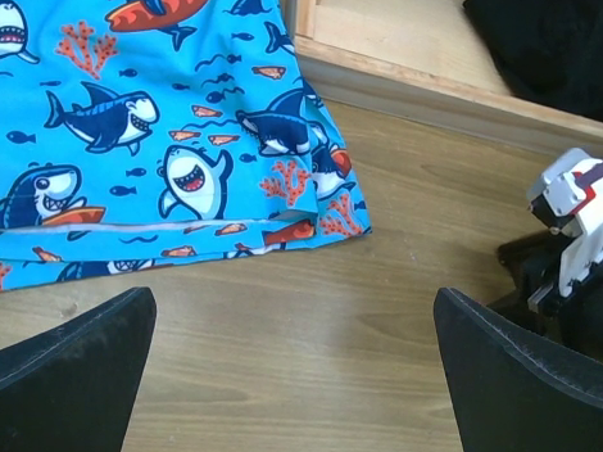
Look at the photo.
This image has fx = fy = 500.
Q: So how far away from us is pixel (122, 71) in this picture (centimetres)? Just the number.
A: 39.0
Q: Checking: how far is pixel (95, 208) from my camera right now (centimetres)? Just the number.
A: 35.2
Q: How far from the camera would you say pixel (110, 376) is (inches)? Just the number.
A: 4.8
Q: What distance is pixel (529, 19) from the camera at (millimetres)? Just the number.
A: 483
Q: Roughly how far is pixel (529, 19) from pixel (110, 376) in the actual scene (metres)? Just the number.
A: 0.508
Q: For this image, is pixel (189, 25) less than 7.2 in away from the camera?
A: no
